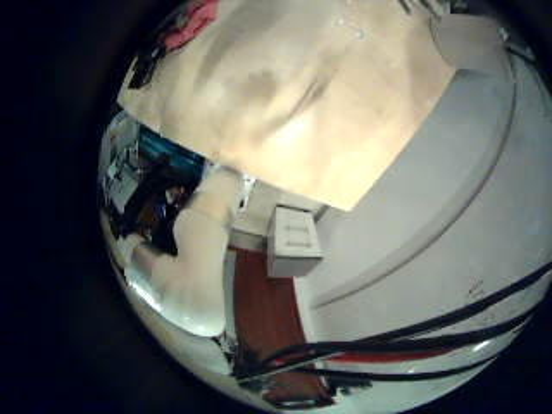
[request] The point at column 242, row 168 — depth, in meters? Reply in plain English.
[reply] The estimated depth of the point at column 242, row 168 from the camera is 0.236 meters.
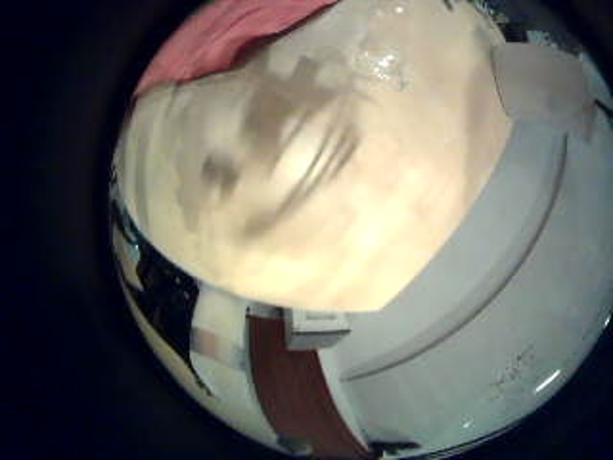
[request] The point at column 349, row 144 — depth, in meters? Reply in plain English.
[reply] The estimated depth of the point at column 349, row 144 from the camera is 0.128 meters.
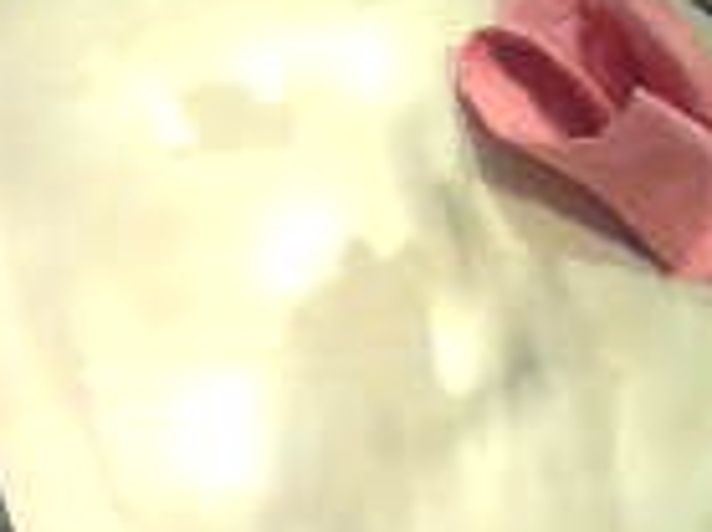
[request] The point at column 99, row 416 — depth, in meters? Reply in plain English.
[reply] The estimated depth of the point at column 99, row 416 from the camera is 0.174 meters.
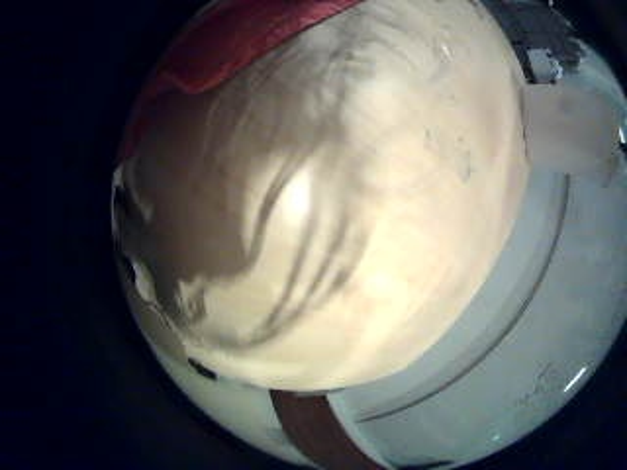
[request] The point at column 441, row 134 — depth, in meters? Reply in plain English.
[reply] The estimated depth of the point at column 441, row 134 from the camera is 0.079 meters.
